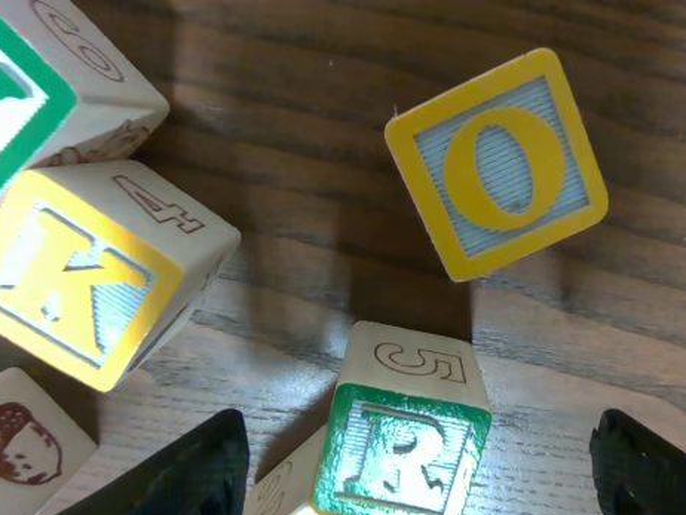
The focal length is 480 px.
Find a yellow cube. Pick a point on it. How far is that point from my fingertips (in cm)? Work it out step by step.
Where the fingertips would meet: pixel (411, 438), depth: about 9.5 cm
Yellow cube: pixel (490, 147), depth: about 7.7 cm
Ahead = object depth - fingertip depth = 7.7 - 9.5 = -1.8 cm
Right of the fingertips: about 1.3 cm
Down from the fingertips: about -5.3 cm
Distance = sqrt(ahead^2 + right^2 + down^2) = sqrt((-1.8)^2 + 1.3^2 + (-5.3)^2) = 5.7 cm
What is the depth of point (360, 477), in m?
0.093
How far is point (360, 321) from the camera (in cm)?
11.6
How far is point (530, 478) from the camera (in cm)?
13.0
